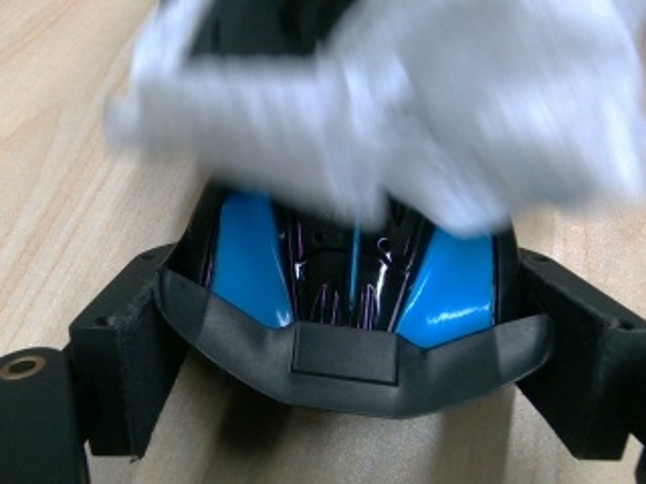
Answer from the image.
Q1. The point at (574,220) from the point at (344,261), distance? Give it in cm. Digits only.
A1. 8.0

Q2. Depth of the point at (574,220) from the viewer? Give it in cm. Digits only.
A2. 12.1

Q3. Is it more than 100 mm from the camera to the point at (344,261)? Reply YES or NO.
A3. NO

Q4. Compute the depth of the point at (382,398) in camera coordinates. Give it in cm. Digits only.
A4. 6.3

